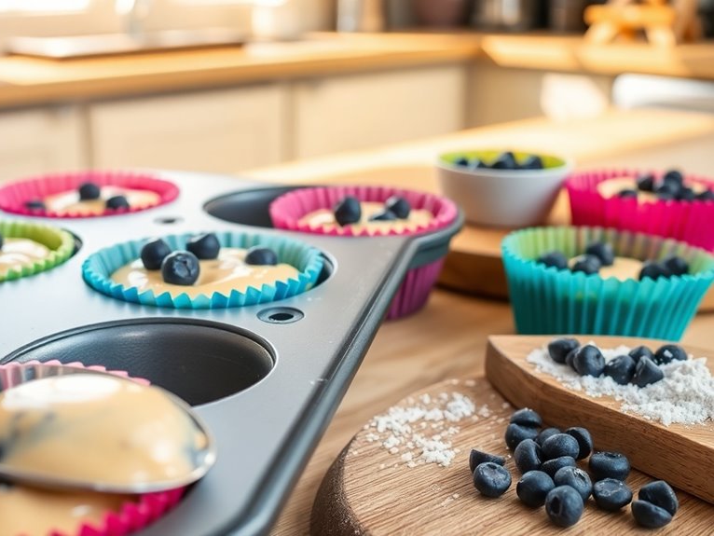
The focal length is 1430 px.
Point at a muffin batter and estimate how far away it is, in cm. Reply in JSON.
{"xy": [209, 276], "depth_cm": 44.8}
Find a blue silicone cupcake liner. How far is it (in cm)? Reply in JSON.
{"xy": [213, 301], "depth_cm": 41.7}
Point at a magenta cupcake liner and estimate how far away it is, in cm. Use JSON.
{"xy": [334, 195], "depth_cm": 54.6}
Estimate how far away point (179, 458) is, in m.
0.322
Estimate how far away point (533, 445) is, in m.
0.384
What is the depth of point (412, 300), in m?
0.498
